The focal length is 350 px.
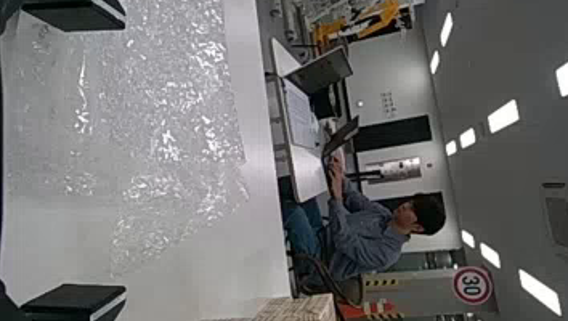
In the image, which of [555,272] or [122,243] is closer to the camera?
[122,243]

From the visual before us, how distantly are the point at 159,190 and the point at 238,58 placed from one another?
34.6 cm

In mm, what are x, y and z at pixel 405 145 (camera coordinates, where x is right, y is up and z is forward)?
(2498, 316, 7112)

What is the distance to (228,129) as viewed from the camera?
0.40 metres

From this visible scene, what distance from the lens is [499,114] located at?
14.870 feet

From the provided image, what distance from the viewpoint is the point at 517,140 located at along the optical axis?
13.653 ft

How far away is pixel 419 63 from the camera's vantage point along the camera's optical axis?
6942 millimetres

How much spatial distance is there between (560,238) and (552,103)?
1410 millimetres

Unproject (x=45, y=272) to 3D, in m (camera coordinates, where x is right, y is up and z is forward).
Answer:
(-0.141, -0.066, 0.210)

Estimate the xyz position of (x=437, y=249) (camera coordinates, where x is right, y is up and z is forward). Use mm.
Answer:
(3221, -1874, 7235)

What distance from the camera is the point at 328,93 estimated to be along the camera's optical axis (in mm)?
1634

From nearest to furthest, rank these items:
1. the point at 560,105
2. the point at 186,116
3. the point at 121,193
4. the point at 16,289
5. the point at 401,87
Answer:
the point at 16,289 → the point at 121,193 → the point at 186,116 → the point at 560,105 → the point at 401,87

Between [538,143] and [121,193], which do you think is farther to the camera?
[538,143]

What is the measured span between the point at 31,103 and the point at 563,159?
4185 mm

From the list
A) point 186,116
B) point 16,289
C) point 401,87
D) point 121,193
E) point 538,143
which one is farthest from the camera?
point 401,87

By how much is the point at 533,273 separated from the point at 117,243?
17.557ft

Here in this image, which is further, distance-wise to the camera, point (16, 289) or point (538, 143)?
point (538, 143)

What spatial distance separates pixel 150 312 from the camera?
288mm

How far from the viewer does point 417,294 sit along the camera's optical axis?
671.4 centimetres

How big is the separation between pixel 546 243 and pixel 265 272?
14.867 feet

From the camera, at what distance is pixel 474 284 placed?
4.21 metres

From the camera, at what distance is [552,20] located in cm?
311.3

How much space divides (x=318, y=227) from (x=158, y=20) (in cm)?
183.4
